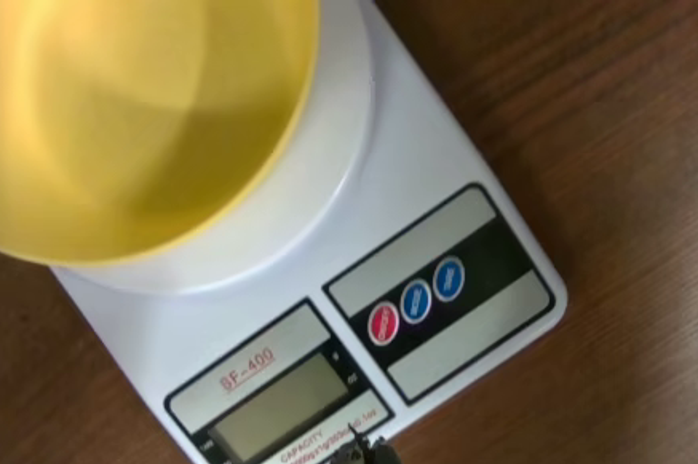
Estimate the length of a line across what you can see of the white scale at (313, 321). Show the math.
Real size ~ 15.1 cm
Edges: (130, 379), (469, 142)
Size in pixels = sqrt((469 - 130)**2 + (379 - 142)**2) = 414 px
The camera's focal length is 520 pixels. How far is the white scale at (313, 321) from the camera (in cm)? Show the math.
Distance from the camera = focal length * real size / size in pixels = 520 * 15.1 / 414 = 19.0 cm
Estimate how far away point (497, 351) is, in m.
0.193
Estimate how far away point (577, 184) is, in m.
0.204
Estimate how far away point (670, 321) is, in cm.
20.4
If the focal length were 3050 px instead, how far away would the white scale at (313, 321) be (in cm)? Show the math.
Distance from the camera = focal length * real size / size in pixels = 3050 * 15.1 / 414 = 111.2 cm
